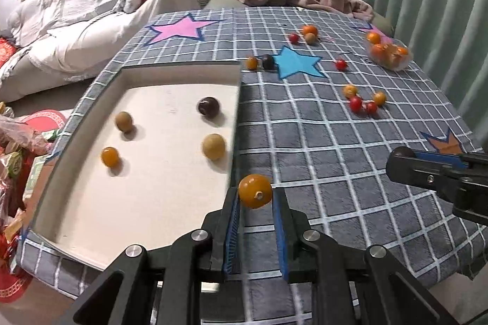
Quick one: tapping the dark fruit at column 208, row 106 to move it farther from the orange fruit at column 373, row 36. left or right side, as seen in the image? right
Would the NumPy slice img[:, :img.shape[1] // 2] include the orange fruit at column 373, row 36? no
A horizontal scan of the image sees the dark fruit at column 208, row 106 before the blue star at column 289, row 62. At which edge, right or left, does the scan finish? right
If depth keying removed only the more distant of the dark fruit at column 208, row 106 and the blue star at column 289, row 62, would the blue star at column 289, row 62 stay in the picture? no
